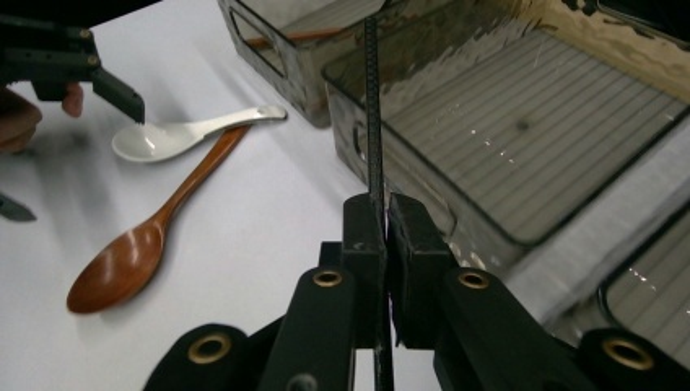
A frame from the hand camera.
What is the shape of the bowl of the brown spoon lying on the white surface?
An elongated oval.
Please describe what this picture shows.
The picture shows a black gripper in the foreground above a white surface, with a white spoon and a brown wooden spoon on the left, translucent grey bins on the right, and part of a hand beside another black gripper at the left edge.
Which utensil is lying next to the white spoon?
A brown wooden spoon is lying next to the white spoon.
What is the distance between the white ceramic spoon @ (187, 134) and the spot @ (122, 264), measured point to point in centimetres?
11.2 centimeters.
